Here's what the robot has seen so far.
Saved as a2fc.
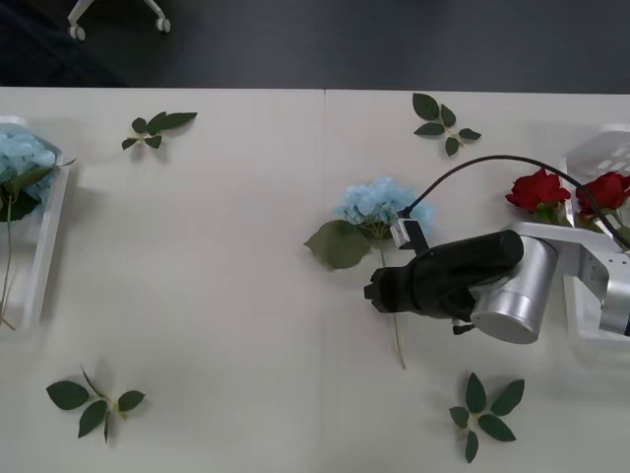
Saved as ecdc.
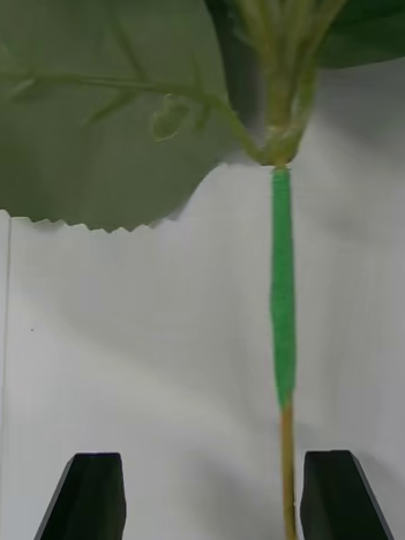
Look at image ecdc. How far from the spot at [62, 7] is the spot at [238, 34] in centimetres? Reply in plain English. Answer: Close to 4.5 centimetres.
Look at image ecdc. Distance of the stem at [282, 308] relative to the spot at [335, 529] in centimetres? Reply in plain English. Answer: Around 4.5 centimetres.
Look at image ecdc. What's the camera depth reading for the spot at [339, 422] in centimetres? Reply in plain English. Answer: 11.0 centimetres or so.
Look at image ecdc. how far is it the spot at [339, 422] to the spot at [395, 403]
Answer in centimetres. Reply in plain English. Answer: 1.4 centimetres or so.
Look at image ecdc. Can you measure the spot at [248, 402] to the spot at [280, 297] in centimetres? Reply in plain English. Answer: 3.2 centimetres or so.
